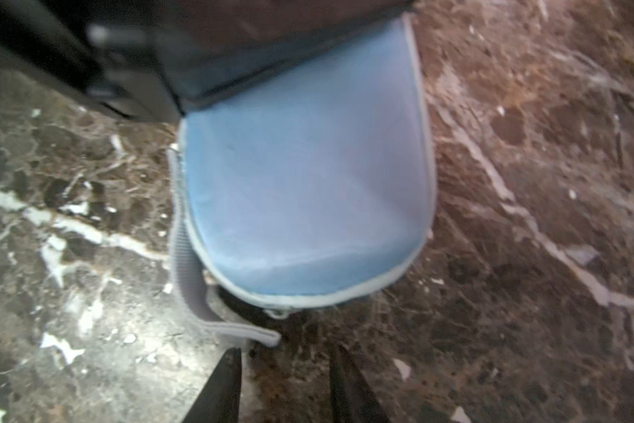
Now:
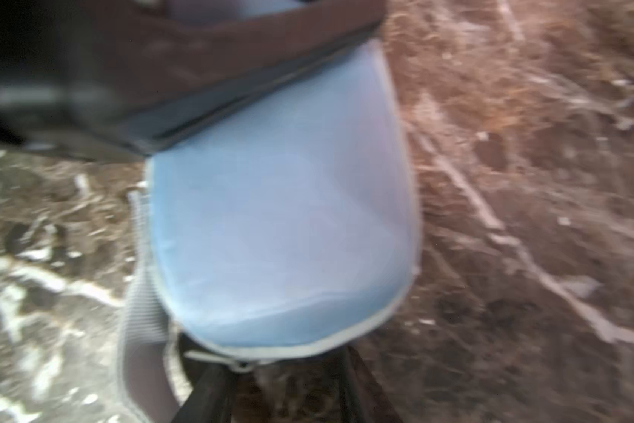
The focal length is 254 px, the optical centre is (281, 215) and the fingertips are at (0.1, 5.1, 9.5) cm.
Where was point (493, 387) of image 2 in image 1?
[494, 340]
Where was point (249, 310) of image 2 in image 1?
[278, 259]
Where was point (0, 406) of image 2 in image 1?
[50, 342]
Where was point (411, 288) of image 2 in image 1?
[424, 251]
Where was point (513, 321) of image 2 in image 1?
[517, 284]
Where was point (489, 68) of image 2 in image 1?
[512, 43]
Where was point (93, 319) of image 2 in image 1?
[130, 269]
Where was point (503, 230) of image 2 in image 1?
[514, 200]
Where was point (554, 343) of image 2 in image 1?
[553, 304]
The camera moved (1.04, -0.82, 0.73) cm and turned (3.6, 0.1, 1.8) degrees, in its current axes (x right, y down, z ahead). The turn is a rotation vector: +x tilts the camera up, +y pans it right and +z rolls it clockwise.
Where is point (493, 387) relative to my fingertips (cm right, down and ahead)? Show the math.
In image 1: (494, 340)
Lens distortion: small
Without the rotation = (494, 340) rotated by (-3.6, -0.1, -1.8) degrees = (504, 353)
Shift in y = 353 - 387 = -34 px
Pixels from centre = 353 - 215 = 138 px
Depth = (focal length * move down - pixels from centre * move ahead) / shift = (254 * (-0.82) - 138 * 0.73) / (-34) = (-208.28 - 100.74) / (-34) = -309.02 / (-34) = 9.1 cm
Right of the camera: about 7.6 cm
Down from the camera: about 5.7 cm
From the fingertips = (right, down, depth) - fingertips = (7.6, 5.7, 9.1) - (0.1, 5.1, 9.5) = (7.5, 0.6, -0.4) cm
Would the fingertips close on that exact spot? no
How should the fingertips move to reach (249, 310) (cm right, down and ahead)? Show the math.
In image 1: (278, 259)
Lens distortion: small, but non-square pixels can throw off triangulation
Estimated depth: about 6.6 cm
Right of the camera: about -0.8 cm
Down from the camera: about 2.3 cm
From the fingertips = (right, down, depth) - fingertips = (-0.8, 2.3, 6.6) - (0.1, 5.1, 9.5) = (-0.9, -2.8, -2.9) cm
Would the fingertips close on that exact spot? no
